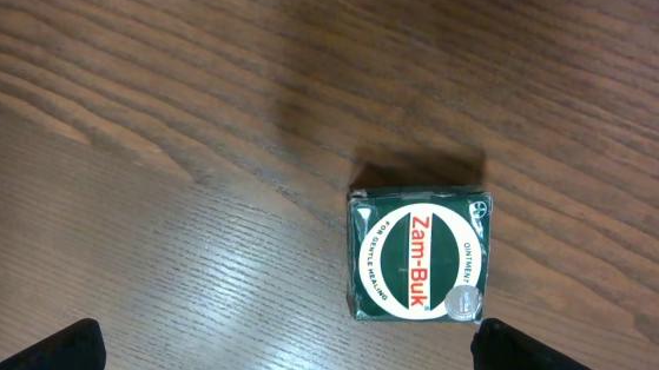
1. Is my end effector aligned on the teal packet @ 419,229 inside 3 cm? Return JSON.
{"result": false}
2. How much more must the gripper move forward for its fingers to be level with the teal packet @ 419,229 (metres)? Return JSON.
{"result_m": 0.081}
